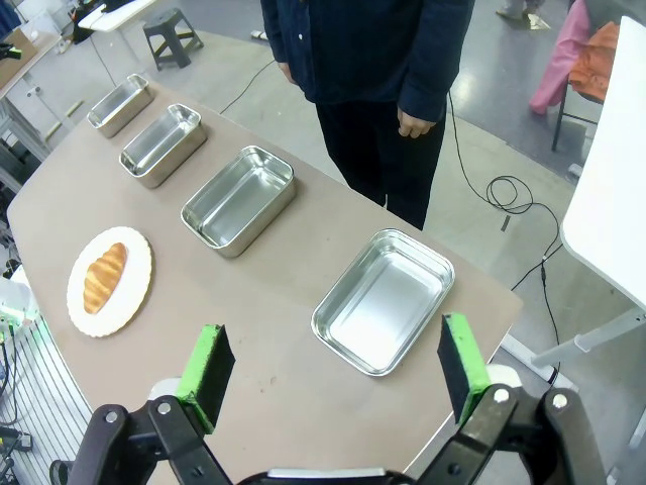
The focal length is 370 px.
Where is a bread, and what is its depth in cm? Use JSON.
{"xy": [102, 278], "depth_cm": 57.6}
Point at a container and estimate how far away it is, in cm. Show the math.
Location: (380, 305)
Endpoints: (342, 356), (424, 246)
Apparent size = sqrt((424 - 342)^2 + (356 - 246)^2) = 137 px
Actual size ≈ 18.4 cm
Depth = focal length * actual size / apparent size = 370 * 18.4 / 137 = 49.7 cm
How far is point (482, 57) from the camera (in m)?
1.896
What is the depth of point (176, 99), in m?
0.806
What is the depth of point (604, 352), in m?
1.091
